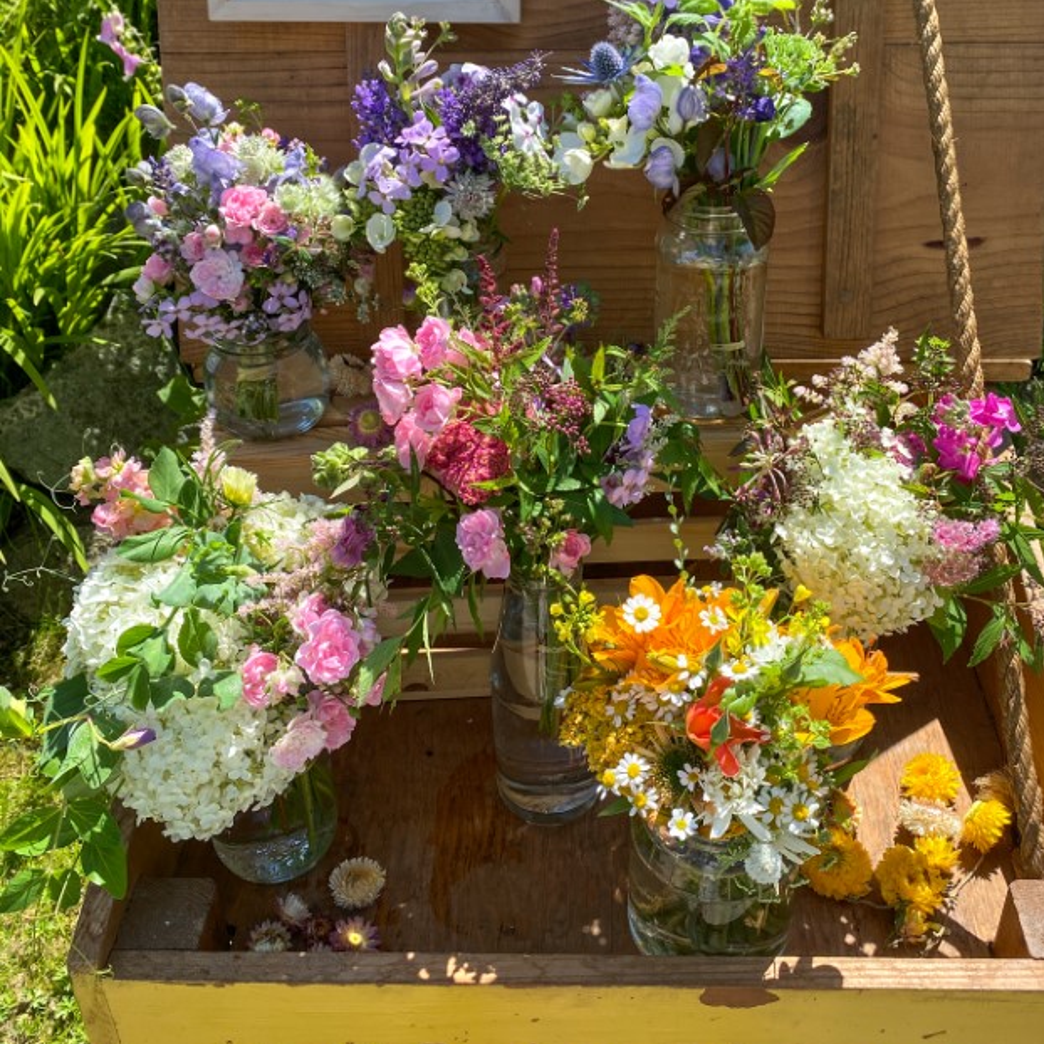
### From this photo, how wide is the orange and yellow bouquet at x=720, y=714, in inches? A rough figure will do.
7 inches

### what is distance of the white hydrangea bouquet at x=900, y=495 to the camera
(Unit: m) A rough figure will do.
1.10 metres

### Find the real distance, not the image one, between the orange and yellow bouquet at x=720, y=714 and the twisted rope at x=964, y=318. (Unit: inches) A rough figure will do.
15 inches

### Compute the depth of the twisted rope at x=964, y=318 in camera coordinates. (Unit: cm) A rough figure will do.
124 centimetres

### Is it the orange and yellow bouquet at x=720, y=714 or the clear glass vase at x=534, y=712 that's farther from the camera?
the clear glass vase

